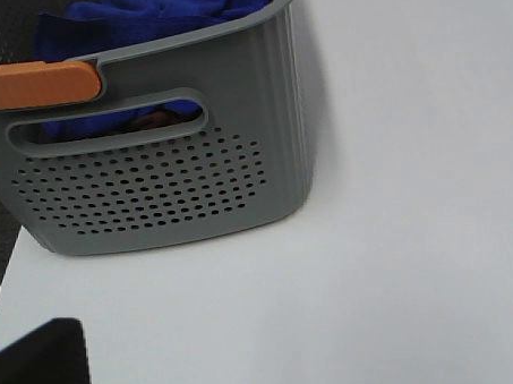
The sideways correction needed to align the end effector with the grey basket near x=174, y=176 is 9 cm left.
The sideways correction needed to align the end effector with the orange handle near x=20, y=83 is 15 cm left.
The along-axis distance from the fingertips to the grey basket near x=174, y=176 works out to 27 cm.
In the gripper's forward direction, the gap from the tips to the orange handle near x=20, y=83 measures 21 cm.
